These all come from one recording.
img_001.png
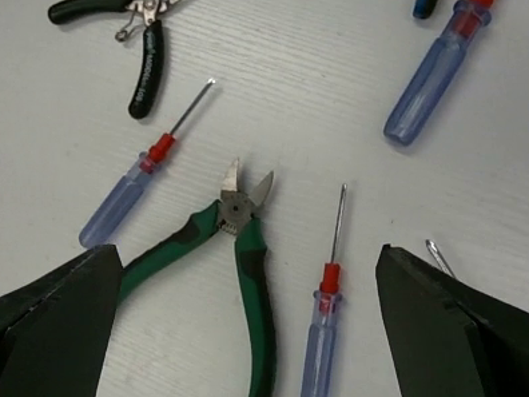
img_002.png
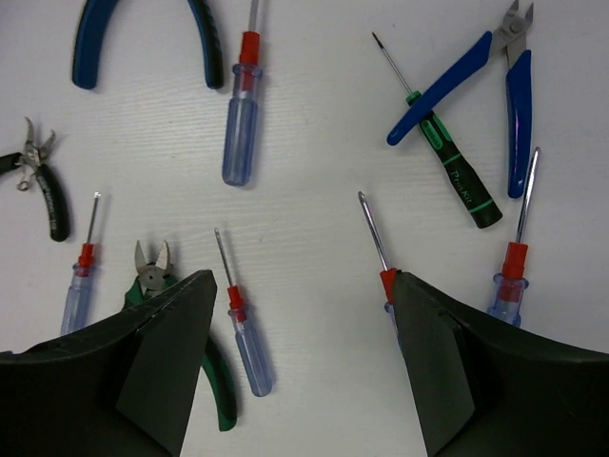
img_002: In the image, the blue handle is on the right.
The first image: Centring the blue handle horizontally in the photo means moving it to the right.
